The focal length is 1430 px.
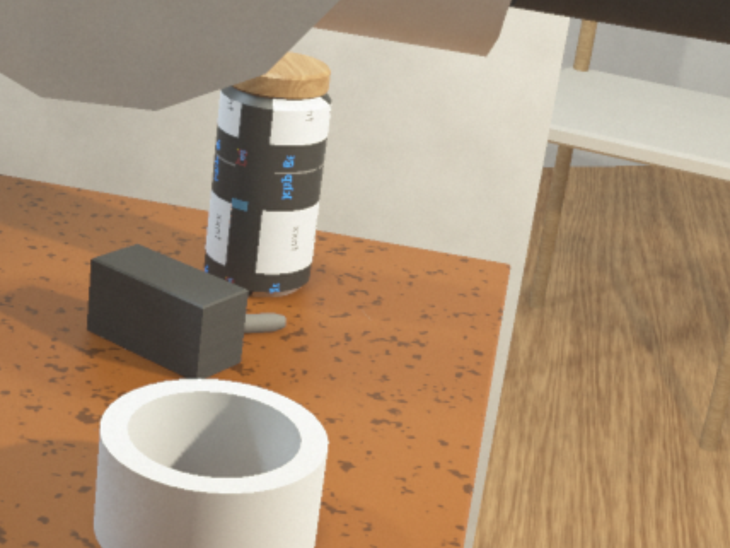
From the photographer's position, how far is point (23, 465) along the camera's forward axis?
663mm

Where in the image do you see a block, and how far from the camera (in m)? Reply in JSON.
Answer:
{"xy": [166, 311], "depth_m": 0.761}

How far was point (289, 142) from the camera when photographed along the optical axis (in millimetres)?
836

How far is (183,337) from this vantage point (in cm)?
75.8

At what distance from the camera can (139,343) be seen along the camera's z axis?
77.9 cm

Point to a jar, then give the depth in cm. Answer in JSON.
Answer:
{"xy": [268, 176], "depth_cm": 84.2}
